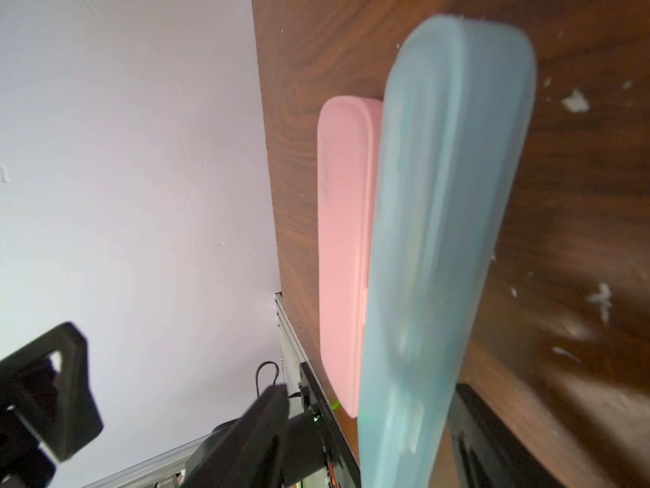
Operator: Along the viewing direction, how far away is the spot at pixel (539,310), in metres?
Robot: ~0.081 metres.
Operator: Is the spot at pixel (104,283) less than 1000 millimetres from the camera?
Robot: Yes.
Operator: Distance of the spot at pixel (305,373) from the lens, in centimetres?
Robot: ~40.3 centimetres.
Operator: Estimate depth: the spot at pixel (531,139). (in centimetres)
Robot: ~7.6 centimetres.
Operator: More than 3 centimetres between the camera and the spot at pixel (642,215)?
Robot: Yes.
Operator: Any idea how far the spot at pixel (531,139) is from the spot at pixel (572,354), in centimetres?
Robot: ~6.1 centimetres.
